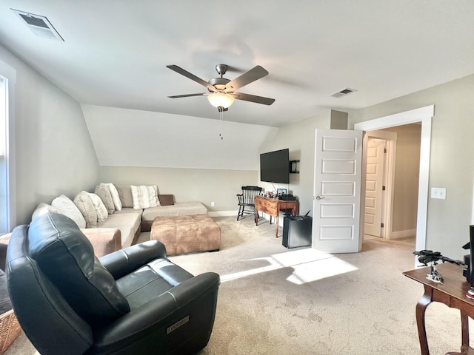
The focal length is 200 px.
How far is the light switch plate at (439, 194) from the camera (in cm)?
241.6
